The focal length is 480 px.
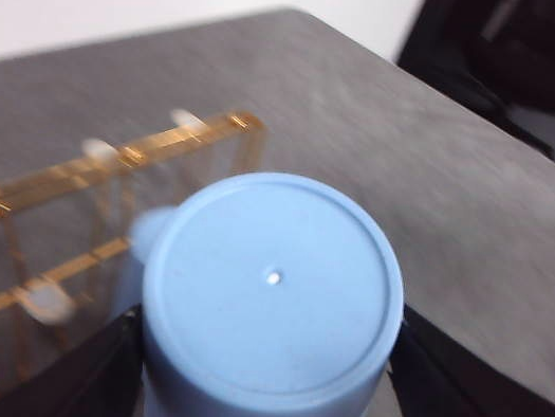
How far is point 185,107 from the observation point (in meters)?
0.65

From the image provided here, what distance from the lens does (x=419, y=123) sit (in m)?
0.77

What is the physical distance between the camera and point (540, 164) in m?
0.78

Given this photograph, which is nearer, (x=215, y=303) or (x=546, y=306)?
(x=215, y=303)

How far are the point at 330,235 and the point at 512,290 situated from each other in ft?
1.71

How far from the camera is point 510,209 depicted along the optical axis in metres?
0.67

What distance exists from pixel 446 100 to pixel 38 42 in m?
0.66

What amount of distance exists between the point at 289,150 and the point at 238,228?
0.54 meters

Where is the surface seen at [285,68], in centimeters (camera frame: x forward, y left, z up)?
(79.7, -1.4, 23.3)

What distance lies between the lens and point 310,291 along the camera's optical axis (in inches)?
4.03

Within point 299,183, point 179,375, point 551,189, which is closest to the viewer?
point 179,375

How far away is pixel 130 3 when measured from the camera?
2.377ft

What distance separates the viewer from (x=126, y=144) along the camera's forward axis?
1.851 feet

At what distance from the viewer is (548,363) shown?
0.49 metres

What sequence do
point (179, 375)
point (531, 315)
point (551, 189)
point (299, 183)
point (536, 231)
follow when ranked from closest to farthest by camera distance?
1. point (179, 375)
2. point (299, 183)
3. point (531, 315)
4. point (536, 231)
5. point (551, 189)

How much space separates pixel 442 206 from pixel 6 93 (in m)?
0.56

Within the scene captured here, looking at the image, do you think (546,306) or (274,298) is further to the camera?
(546,306)

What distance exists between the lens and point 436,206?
63.1 cm

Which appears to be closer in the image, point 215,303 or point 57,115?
point 215,303

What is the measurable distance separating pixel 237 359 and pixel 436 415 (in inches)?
1.53

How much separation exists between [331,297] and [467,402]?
0.03 metres

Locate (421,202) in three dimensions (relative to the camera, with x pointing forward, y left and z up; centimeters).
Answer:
(62.9, -18.6, 0.8)

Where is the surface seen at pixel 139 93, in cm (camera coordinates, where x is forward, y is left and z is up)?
(64.2, 18.7, 15.5)
